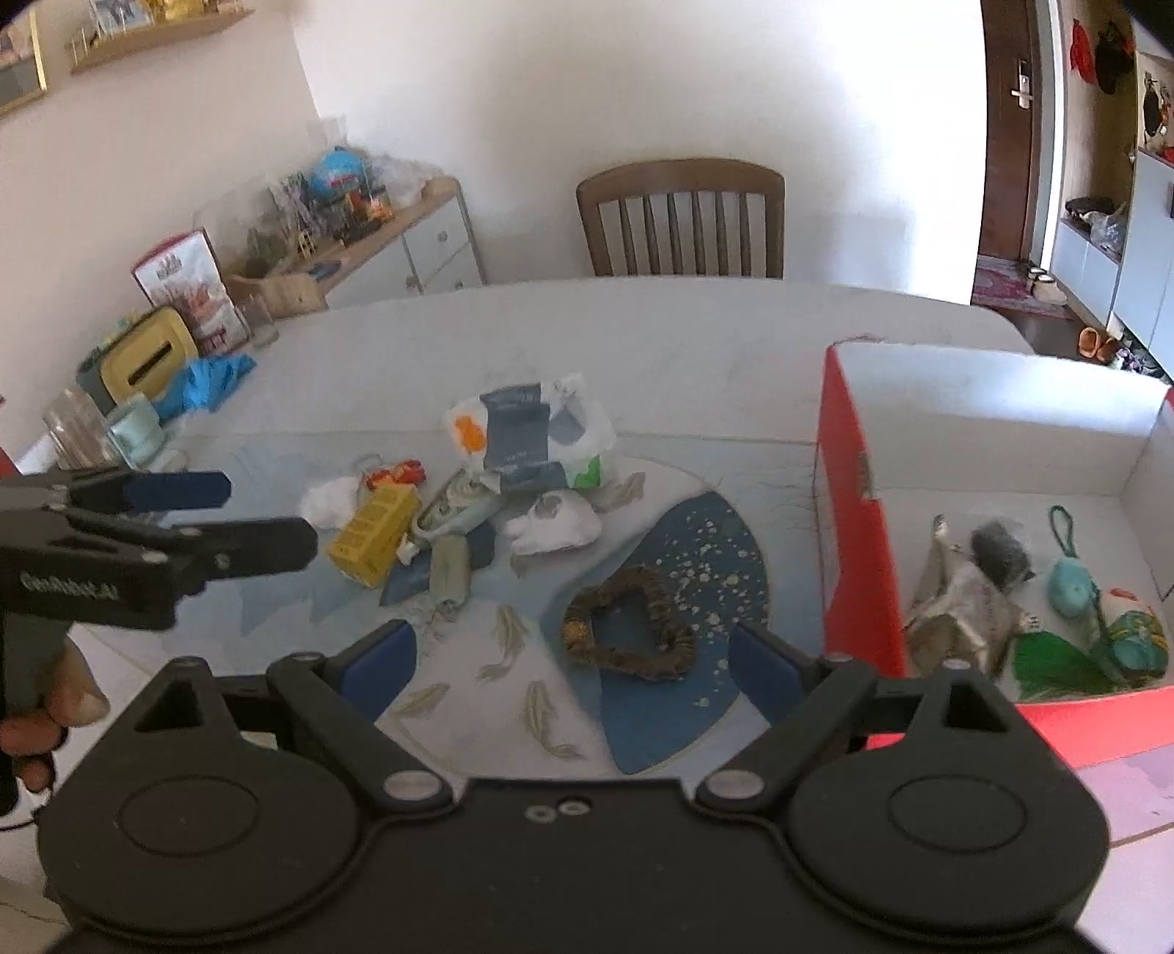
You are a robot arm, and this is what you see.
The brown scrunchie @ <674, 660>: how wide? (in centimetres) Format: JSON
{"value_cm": 5.7}
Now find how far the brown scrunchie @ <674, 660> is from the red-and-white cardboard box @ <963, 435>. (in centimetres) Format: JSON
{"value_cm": 23.3}
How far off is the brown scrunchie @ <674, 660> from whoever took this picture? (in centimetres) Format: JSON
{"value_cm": 26.9}
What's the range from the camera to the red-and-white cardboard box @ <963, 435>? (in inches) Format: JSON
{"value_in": 11.2}
